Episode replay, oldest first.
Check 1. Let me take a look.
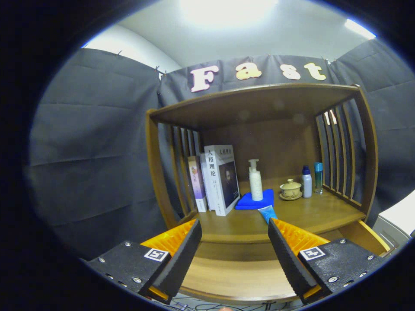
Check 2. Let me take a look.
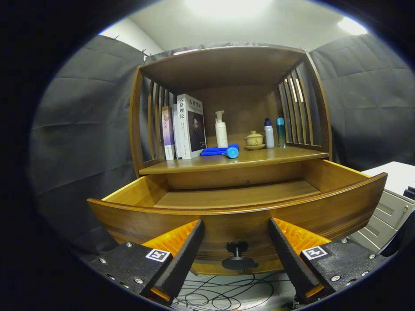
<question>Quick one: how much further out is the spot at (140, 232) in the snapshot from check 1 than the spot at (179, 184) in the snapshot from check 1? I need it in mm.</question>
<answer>About 342 mm.</answer>
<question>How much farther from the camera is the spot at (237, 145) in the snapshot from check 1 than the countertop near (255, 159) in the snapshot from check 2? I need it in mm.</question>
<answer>282 mm.</answer>
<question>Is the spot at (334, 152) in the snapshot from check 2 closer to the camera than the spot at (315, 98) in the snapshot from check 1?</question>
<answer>No.</answer>
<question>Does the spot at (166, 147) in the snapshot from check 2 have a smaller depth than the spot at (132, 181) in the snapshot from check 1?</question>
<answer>Yes.</answer>
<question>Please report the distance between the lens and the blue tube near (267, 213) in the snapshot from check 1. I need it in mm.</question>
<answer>About 360 mm.</answer>
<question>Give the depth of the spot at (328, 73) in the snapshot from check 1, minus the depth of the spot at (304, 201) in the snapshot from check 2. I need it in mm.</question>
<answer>465 mm.</answer>
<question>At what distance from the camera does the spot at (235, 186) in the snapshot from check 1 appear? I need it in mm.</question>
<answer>About 540 mm.</answer>
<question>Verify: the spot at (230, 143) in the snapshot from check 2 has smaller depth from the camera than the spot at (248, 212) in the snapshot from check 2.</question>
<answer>No.</answer>
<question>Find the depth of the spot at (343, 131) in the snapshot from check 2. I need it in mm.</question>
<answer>About 698 mm.</answer>
